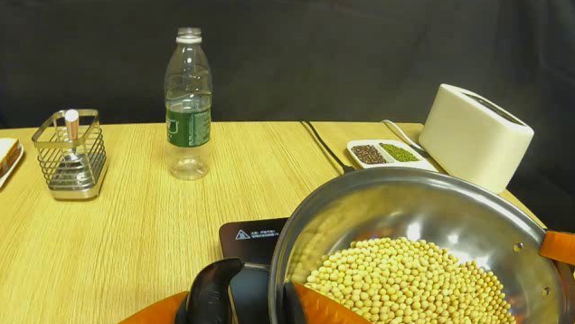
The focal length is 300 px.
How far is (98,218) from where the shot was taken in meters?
0.296

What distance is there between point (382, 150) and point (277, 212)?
0.258m

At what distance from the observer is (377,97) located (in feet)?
2.473

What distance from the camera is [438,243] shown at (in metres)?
0.268

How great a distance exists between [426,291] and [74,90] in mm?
742

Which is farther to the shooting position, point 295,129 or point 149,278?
point 295,129

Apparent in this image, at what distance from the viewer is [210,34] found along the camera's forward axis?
0.532 metres

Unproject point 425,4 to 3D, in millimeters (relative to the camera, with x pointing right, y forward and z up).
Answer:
(398, 611, 466)

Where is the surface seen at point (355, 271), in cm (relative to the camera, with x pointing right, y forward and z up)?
(6.2, 22.8, -10.6)

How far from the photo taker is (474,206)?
262 mm

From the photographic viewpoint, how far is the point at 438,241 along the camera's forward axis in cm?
26.9

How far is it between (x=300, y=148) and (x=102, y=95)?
0.461 metres

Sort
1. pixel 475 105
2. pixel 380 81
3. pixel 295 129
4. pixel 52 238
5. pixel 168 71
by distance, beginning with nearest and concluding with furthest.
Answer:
pixel 52 238 → pixel 168 71 → pixel 475 105 → pixel 295 129 → pixel 380 81

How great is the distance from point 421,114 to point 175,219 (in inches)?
31.81

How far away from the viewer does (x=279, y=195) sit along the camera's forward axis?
396mm

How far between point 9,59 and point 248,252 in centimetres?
70.5

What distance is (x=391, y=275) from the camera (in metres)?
0.228

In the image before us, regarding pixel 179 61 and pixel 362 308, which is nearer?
pixel 362 308

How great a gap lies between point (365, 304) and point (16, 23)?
31.86 inches

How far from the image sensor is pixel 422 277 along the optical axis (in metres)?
0.229

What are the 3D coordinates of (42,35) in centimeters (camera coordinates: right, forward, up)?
(-51.5, 39.6, 31.3)

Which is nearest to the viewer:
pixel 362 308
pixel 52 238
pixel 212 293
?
pixel 212 293

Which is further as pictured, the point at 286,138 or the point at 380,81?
the point at 380,81
